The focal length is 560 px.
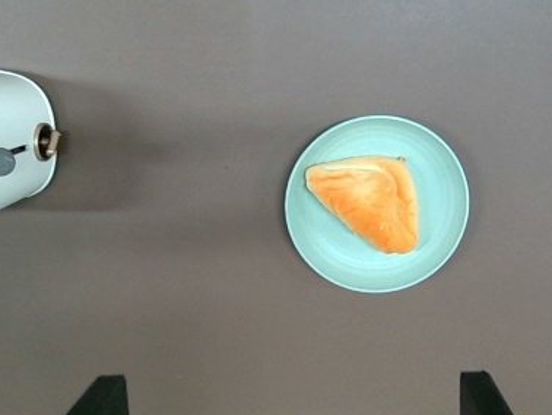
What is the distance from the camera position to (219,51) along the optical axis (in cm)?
59.5

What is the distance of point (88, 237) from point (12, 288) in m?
0.112

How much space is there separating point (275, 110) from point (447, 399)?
16.09 inches

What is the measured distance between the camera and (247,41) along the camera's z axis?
1.935 feet

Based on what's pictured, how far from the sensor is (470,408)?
125 millimetres

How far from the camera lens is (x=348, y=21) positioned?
0.575m

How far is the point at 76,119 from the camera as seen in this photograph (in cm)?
62.6

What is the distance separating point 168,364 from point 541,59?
551 mm

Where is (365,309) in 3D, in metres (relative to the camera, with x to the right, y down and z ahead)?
(0.106, 0.119, 0.660)

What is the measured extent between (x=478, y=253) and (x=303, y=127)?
0.812 feet

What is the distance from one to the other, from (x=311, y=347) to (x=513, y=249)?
0.861 ft

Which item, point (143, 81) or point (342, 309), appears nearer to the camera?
point (143, 81)

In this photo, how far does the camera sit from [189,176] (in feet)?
2.079

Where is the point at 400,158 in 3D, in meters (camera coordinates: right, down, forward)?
(0.136, -0.053, 0.601)

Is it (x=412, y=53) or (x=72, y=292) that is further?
(x=72, y=292)

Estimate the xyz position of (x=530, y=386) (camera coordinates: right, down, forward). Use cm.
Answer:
(31.3, 22.0, 67.2)

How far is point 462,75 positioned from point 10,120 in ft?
1.471

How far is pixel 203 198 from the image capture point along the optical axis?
639 mm

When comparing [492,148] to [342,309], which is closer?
[492,148]

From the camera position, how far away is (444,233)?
0.615m

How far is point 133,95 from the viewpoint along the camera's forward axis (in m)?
0.615
